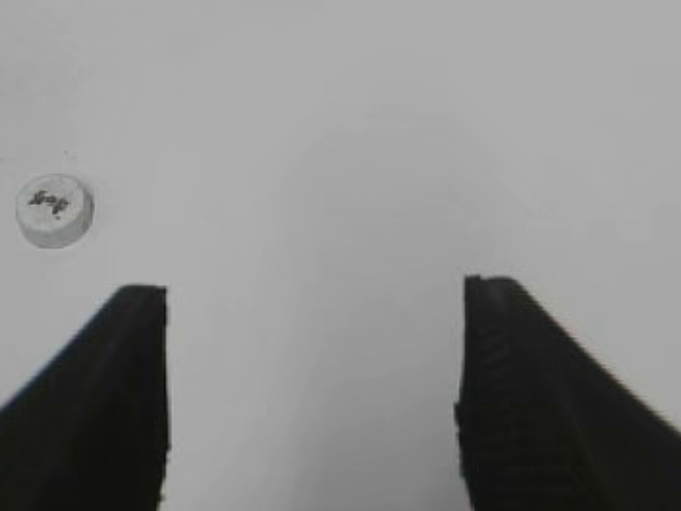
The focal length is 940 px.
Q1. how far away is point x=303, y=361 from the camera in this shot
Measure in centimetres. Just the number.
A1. 36.7

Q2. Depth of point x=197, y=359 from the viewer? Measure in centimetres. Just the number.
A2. 36.7

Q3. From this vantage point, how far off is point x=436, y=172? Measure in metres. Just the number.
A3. 0.412

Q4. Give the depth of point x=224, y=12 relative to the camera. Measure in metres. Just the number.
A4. 0.457

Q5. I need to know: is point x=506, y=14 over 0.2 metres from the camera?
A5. yes

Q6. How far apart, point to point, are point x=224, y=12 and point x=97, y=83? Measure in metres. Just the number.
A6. 0.073

